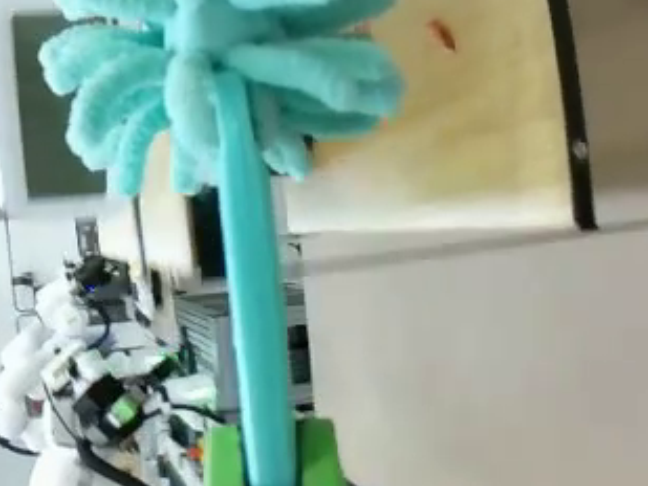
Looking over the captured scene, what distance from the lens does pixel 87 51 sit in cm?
15.3

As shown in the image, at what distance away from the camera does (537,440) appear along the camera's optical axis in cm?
71.2

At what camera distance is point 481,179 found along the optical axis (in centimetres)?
41.5

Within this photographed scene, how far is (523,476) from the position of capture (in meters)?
0.74

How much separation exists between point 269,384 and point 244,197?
3.5 cm

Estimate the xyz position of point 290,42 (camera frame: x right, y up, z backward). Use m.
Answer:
(-0.006, 0.039, -0.145)

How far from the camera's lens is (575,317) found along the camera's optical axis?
640 millimetres

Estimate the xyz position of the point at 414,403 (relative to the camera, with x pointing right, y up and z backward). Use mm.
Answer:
(121, -210, -988)

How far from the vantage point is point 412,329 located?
0.99m

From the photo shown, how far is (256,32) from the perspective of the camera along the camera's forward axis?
145mm

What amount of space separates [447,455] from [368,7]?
837 mm

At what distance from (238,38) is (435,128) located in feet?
1.05

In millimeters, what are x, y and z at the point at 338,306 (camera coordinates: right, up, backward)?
(24, -99, -1190)

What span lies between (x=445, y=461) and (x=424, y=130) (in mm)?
572

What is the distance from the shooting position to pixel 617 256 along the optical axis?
56.5 centimetres

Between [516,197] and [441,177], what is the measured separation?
0.252 ft

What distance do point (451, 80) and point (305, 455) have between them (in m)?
0.32

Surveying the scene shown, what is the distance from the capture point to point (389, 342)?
1.05m
